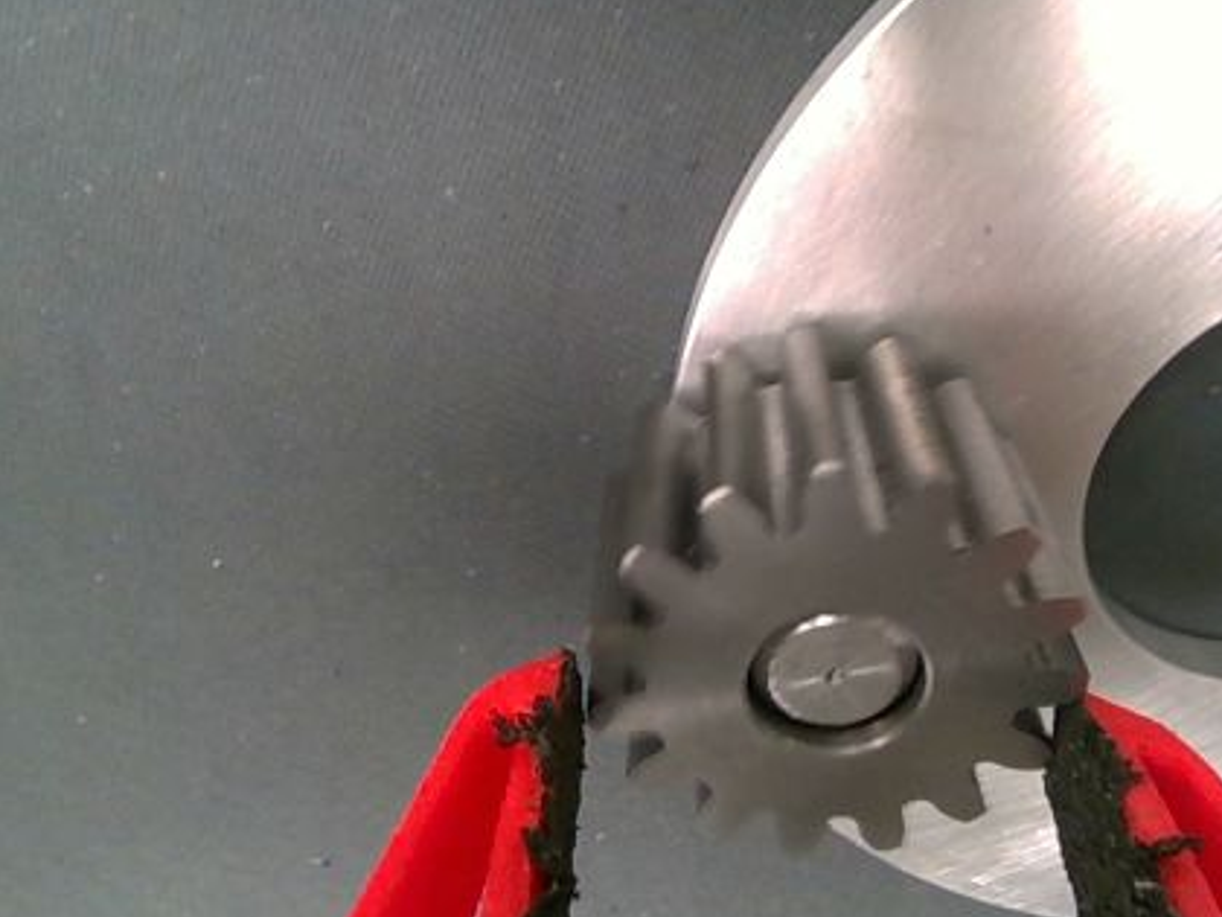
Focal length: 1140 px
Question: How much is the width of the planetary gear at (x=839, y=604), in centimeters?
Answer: Roughly 3.8 cm.

